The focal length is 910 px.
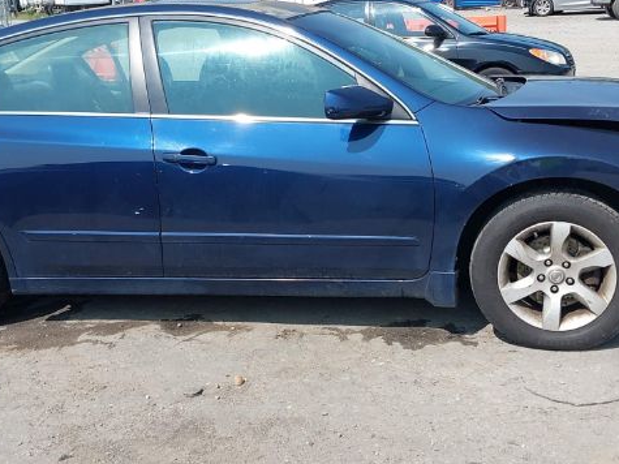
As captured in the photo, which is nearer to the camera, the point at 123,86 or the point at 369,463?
the point at 369,463

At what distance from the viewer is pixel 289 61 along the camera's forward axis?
435 cm

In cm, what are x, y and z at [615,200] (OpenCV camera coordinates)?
(136, -14, 407)

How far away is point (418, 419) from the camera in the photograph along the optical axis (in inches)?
143

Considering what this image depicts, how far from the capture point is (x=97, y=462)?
3478 millimetres

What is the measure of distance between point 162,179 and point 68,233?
58 centimetres

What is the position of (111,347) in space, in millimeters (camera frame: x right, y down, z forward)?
(-974, 567, 4512)

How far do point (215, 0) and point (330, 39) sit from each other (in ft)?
2.31

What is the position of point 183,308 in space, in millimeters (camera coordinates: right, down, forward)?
(-686, 413, 4974)

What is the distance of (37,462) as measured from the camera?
138 inches

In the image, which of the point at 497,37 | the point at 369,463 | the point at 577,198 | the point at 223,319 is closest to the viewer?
the point at 369,463

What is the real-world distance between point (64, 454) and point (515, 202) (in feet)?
7.14

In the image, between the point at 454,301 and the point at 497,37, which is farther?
the point at 497,37

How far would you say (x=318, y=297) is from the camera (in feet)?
15.8

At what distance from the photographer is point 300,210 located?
4237 millimetres

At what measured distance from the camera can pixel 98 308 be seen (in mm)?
5078

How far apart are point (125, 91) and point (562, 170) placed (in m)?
2.10

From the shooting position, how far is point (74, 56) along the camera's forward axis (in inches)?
181

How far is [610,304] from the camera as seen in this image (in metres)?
4.04

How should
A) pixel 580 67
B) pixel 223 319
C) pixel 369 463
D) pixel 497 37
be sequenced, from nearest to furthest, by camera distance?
pixel 369 463
pixel 223 319
pixel 497 37
pixel 580 67

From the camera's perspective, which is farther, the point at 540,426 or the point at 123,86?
the point at 123,86

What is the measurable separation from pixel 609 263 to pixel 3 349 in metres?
2.92

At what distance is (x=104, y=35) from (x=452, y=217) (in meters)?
1.96
